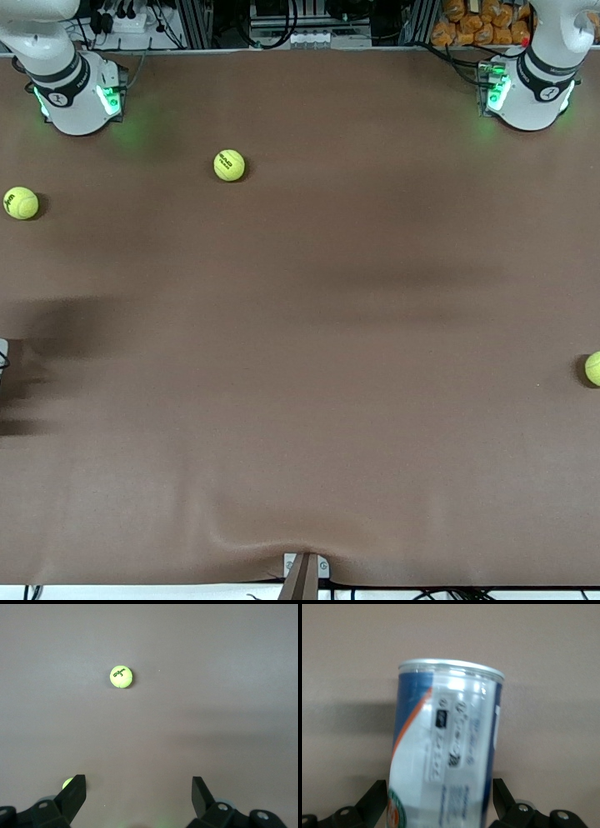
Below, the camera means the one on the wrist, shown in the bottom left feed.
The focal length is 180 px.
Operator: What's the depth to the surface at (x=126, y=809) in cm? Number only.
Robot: 67.0
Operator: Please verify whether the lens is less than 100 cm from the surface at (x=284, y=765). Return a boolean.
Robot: true
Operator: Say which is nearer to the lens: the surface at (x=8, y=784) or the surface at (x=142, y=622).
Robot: surface at (x=142, y=622)
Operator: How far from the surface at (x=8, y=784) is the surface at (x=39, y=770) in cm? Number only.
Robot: 13.3
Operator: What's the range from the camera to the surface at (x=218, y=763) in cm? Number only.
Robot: 63.6
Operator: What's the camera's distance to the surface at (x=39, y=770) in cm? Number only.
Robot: 65.0
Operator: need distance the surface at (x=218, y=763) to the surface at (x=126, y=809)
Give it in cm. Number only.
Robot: 38.0
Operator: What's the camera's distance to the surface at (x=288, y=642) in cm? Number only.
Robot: 57.2
